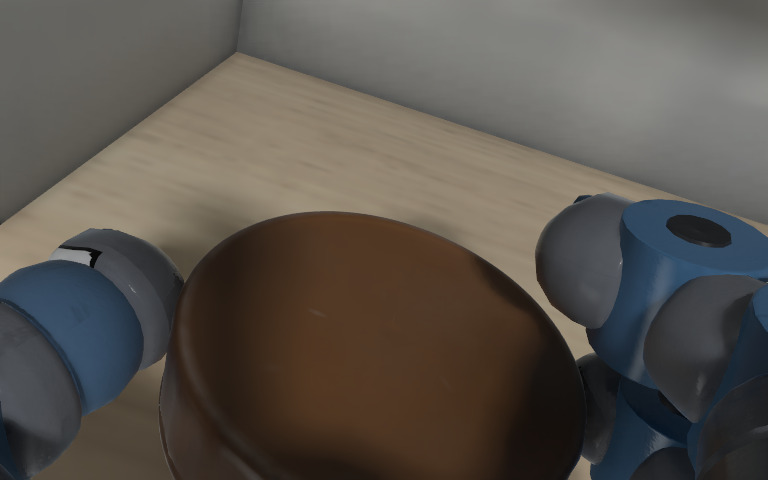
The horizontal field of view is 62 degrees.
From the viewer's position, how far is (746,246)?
0.290 ft

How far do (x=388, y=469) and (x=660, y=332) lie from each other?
0.04 metres

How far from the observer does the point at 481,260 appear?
0.13 m

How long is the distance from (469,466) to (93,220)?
0.16 metres

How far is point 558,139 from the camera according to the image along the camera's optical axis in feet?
1.10

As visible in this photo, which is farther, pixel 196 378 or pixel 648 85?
pixel 648 85

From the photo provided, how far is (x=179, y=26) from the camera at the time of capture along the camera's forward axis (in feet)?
0.88

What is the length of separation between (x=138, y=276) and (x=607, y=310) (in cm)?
7.1

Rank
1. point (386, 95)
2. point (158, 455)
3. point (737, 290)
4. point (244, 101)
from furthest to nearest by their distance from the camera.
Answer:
point (386, 95)
point (244, 101)
point (158, 455)
point (737, 290)

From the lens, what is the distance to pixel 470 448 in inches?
3.67

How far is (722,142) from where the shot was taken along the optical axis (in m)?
0.32

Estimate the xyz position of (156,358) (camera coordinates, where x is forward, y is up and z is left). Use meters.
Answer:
(0.103, -0.019, 0.037)

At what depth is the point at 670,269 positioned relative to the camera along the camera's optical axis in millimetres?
84

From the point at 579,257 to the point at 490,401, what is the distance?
0.03 meters

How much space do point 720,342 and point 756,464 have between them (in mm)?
22

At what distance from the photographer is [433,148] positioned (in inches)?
12.22

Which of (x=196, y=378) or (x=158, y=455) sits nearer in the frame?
(x=196, y=378)

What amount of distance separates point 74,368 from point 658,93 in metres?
0.30

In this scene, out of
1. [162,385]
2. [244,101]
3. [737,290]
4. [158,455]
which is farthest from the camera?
[244,101]

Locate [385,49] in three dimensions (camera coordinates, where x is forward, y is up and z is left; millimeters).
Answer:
(329, 99, -1)

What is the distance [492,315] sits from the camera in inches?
4.73

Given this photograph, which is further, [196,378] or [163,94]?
[163,94]

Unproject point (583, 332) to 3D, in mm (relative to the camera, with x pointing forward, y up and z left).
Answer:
(222, -32, -70)
